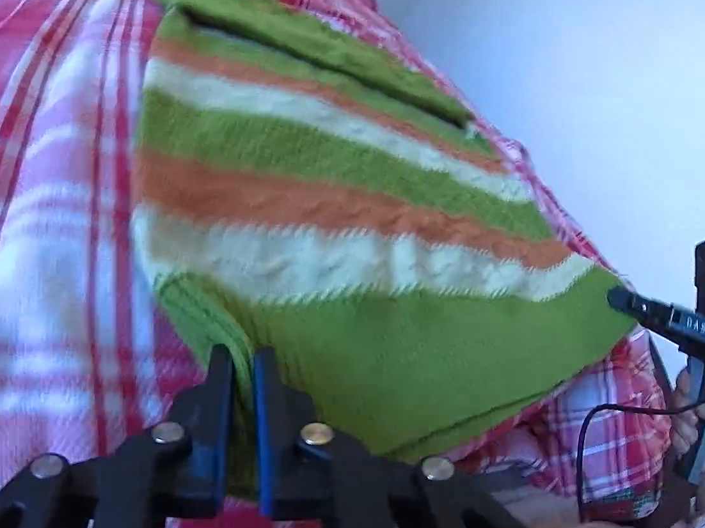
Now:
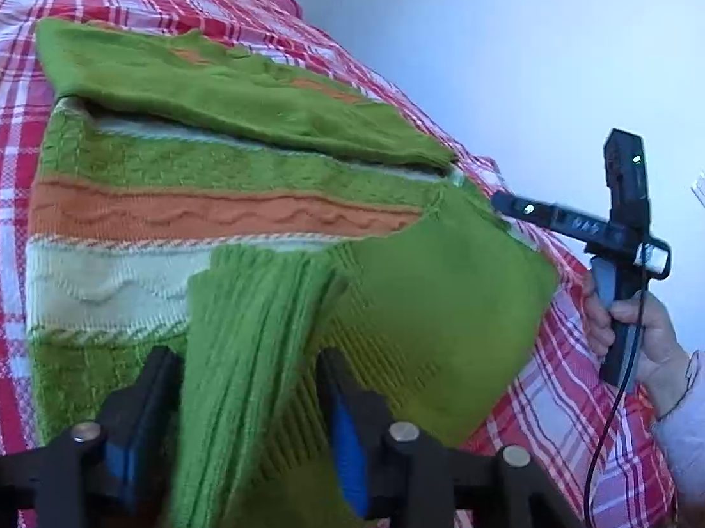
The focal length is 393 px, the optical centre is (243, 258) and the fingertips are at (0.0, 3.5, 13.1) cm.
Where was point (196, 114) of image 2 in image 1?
[263, 34]
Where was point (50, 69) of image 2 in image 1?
out of view
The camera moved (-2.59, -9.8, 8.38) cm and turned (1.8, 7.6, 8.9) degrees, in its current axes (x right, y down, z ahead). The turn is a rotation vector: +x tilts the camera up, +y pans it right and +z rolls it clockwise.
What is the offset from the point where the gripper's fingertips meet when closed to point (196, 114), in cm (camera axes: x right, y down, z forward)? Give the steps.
In image 1: (263, 34)
Lens distortion: too large to triangulate
Depth by eye: about 22.6 cm
Right of the camera: about -2.9 cm
Down from the camera: about -8.7 cm
Offset = (right, down, depth) - fingertips = (-2.9, -8.7, 22.6) - (0.0, 3.5, 13.1) = (-2.9, -12.2, 9.5) cm
Between the fingers? no
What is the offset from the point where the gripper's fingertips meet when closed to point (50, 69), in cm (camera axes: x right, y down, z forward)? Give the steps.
In image 1: out of view, so can't triangulate
Depth by eye: about 20.9 cm
Right of the camera: about -12.4 cm
Down from the camera: about -12.1 cm
Offset = (right, down, depth) - fingertips = (-12.4, -12.1, 20.9) - (0.0, 3.5, 13.1) = (-12.4, -15.6, 7.8) cm
Between the fingers? no
